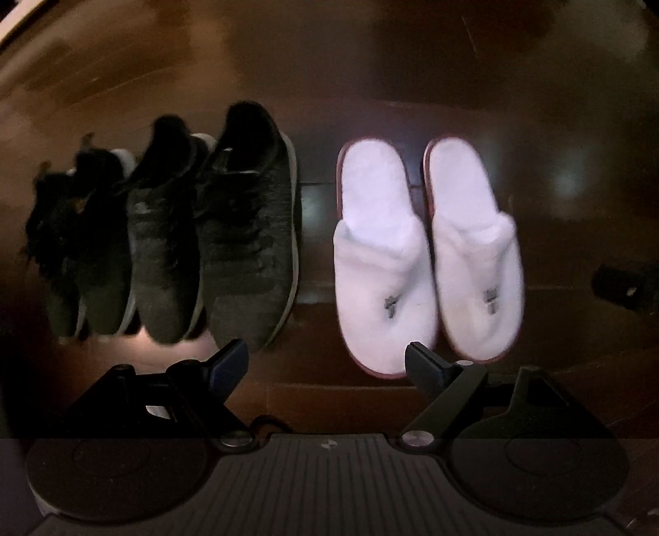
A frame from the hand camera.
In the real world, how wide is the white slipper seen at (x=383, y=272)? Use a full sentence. To grasp the white slipper seen at (x=383, y=272), the gripper must open about 10.2 cm.
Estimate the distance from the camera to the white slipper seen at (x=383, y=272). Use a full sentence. The white slipper seen at (x=383, y=272) appears at a camera distance of 30.7 cm.
